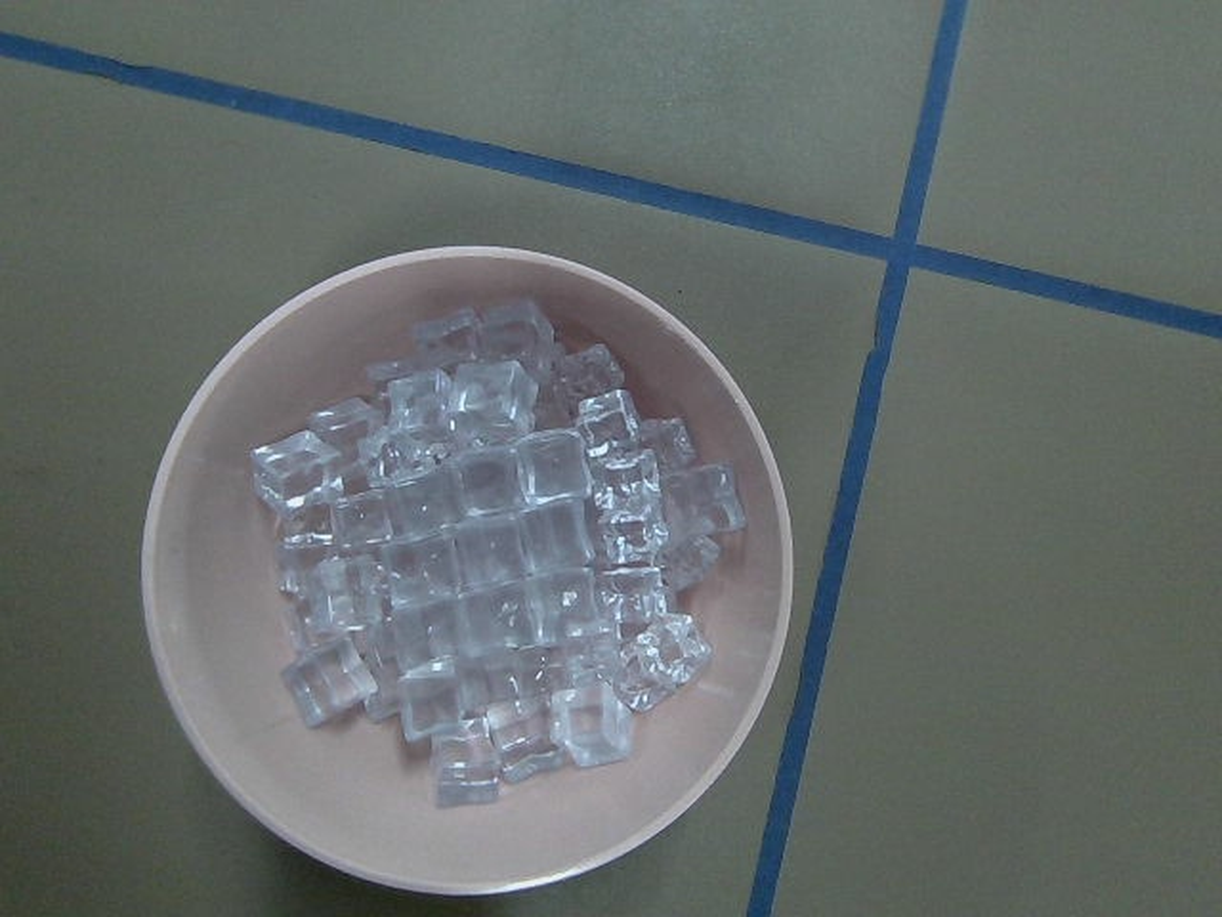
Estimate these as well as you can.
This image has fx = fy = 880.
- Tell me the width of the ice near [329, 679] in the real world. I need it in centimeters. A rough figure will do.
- 3cm
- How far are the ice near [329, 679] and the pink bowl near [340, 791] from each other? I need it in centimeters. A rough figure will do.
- 4cm
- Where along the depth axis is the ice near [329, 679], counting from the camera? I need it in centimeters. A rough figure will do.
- 32cm
